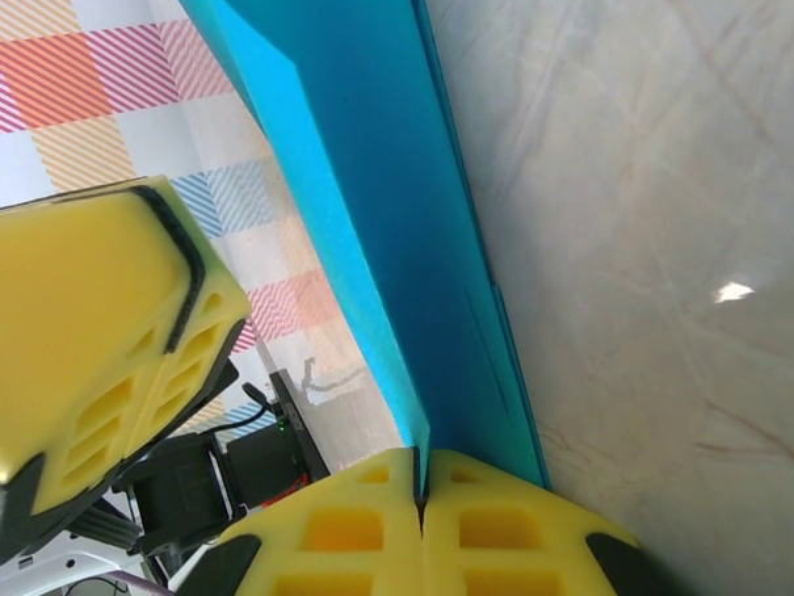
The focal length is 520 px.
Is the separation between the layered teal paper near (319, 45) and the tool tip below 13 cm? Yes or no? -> Yes.
